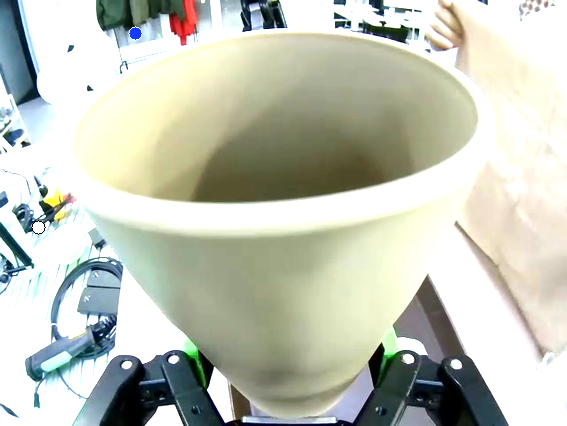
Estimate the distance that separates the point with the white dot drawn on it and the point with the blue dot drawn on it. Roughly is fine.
354 cm.
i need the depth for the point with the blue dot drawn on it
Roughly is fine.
314 cm.
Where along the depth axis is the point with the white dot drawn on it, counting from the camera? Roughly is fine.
70 cm.
